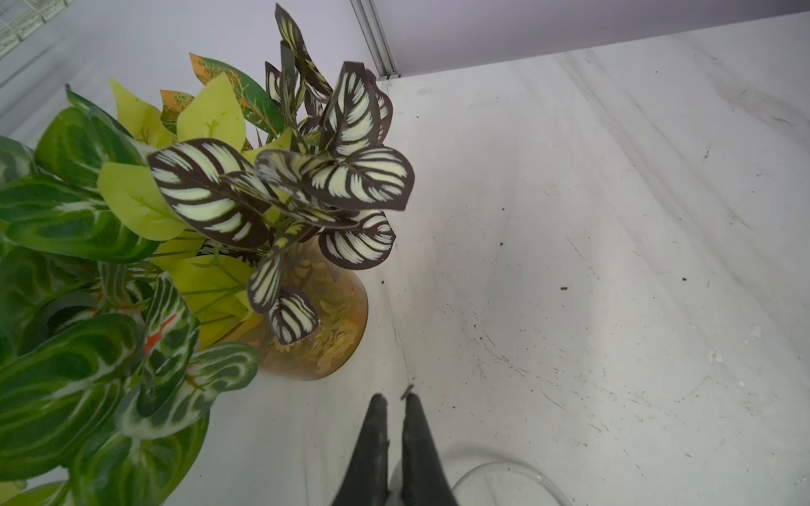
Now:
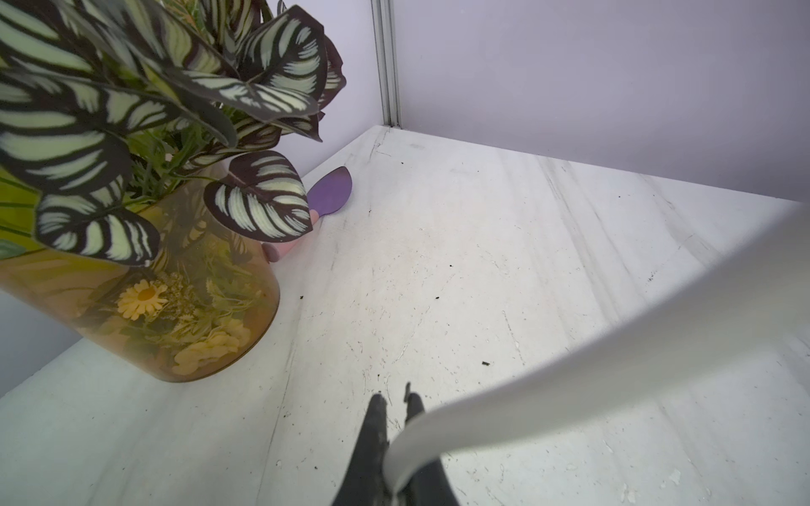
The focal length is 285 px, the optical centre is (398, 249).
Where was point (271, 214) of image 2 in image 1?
[366, 240]
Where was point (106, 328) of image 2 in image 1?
[267, 361]
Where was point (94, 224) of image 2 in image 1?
[283, 312]
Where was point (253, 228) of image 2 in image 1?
[362, 259]
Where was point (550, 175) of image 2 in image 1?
[574, 73]
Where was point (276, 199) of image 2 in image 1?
[364, 225]
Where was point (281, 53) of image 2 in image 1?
[342, 109]
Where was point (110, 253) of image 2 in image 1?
[306, 329]
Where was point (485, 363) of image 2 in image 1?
[563, 288]
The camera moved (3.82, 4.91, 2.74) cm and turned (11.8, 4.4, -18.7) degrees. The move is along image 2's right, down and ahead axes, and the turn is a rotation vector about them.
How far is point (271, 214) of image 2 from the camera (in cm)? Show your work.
Match in image 1: (366, 240)
Lens distortion: small
With the camera's turn undone = (366, 240) rotated by (-11.8, -4.4, 18.7) degrees = (338, 285)
Shift in y = 285 - 214 = 71 px
Pixels from centre = 285 - 249 = 36 px
Depth = (focal length · move down - pixels from centre · move ahead) / shift = (285 · 4.91 - 36 · 2.74) / 71 = (1399.35 - 98.64) / 71 = 1300.71 / 71 = 18.3 cm
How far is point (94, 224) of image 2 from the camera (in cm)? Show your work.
Match in image 1: (283, 312)
Lens distortion: small
With the camera's turn undone = (283, 312) rotated by (-11.8, -4.4, 18.7) degrees = (224, 331)
Shift in x = 224 - 94 = 130 px
Pixels from centre = 224 - 398 = -174 px
Depth = (focal length · move right - pixels from centre · move ahead) / shift = (285 · 3.82 - (-174) · 2.74) / 130 = (1088.7 - (-476.76)) / 130 = 1565.46 / 130 = 12.0 cm
